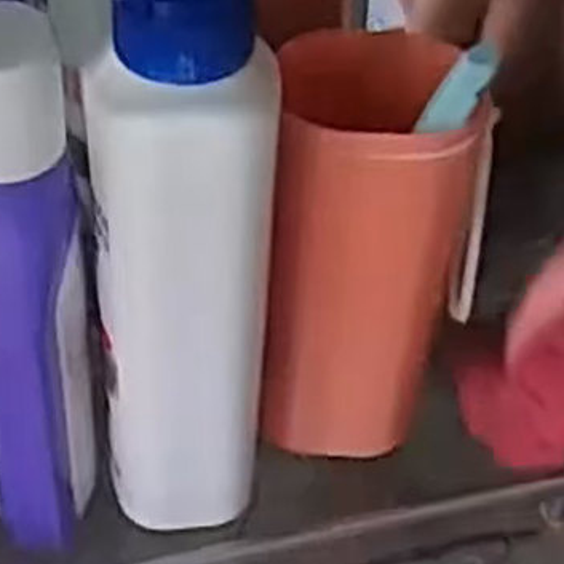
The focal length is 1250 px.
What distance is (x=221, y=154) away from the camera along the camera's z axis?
31.3 cm

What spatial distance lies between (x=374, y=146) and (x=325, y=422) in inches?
5.09

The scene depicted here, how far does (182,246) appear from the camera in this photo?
0.329 metres

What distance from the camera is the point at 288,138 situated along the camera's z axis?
13.63 inches

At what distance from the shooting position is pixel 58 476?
1.302ft

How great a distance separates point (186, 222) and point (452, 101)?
80 millimetres

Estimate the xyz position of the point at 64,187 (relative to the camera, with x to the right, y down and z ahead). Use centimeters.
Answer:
(-5.8, -2.5, 33.4)

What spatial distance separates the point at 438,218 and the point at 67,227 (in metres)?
0.112

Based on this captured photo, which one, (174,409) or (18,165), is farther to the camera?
(174,409)

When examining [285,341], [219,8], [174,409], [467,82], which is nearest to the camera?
[219,8]

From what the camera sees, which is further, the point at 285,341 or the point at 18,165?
the point at 285,341

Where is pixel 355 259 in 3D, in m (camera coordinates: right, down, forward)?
(0.022, -0.007, 0.383)

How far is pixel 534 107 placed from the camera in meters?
0.512

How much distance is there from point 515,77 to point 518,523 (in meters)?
0.184

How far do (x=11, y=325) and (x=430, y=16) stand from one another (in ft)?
0.800

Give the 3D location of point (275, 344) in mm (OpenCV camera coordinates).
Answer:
(-2, 20, 411)

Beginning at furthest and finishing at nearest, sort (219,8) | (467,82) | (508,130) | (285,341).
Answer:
1. (508,130)
2. (285,341)
3. (467,82)
4. (219,8)

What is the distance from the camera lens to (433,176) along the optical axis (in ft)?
1.185

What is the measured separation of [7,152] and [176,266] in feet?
0.178

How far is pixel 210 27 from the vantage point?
0.991 feet

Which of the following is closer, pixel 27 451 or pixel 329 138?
pixel 329 138

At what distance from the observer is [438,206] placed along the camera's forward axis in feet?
1.225

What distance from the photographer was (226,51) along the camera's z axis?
1.004 ft
